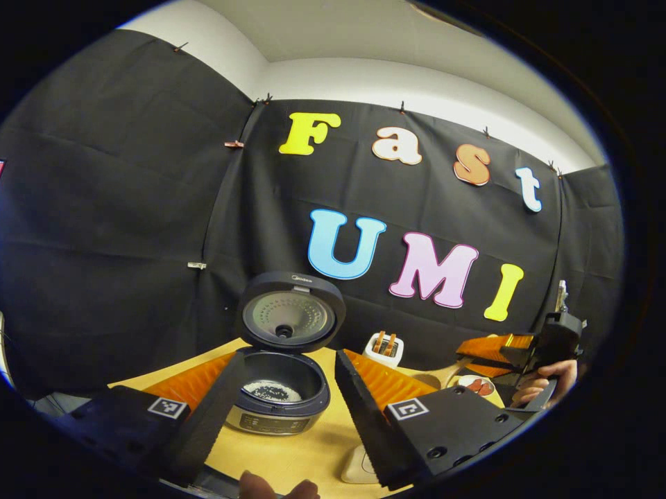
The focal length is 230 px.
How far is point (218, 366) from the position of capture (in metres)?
0.105

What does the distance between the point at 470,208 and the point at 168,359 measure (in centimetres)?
170.9

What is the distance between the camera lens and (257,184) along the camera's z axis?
1050 millimetres

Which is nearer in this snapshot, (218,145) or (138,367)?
(138,367)

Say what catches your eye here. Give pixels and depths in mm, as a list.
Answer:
- rice cooker [277, 405]: 306 mm

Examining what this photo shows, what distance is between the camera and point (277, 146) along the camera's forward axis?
3.493 feet

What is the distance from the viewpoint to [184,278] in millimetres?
903

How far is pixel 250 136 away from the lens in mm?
1100

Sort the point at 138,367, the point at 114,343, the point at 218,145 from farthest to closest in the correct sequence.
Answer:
1. the point at 218,145
2. the point at 138,367
3. the point at 114,343

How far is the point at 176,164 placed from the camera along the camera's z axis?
2.471ft

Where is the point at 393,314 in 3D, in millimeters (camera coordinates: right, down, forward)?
(270, 318, 909)

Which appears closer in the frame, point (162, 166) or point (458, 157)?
point (162, 166)

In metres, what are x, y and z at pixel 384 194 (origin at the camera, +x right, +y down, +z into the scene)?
(0.237, -0.276, 0.948)

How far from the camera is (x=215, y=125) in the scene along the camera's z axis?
2.953ft

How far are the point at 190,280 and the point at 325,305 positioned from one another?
0.855 metres

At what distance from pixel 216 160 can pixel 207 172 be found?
11.1 cm

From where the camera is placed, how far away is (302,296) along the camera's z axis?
43.2 cm

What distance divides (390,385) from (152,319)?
3.577ft
